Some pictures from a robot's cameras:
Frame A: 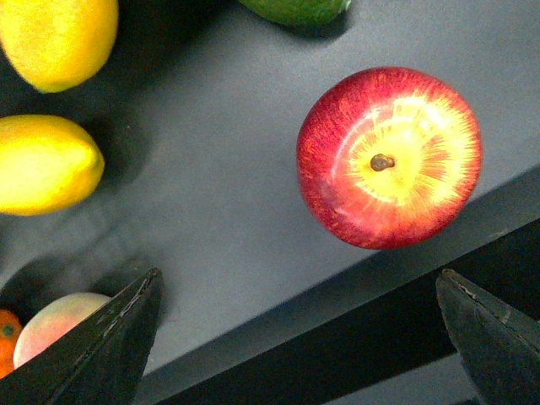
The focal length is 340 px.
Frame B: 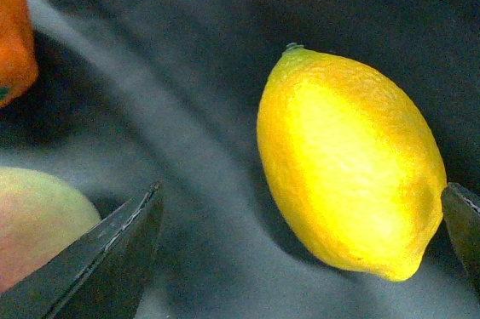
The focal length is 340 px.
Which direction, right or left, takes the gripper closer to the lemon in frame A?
left
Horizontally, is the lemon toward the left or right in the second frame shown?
right
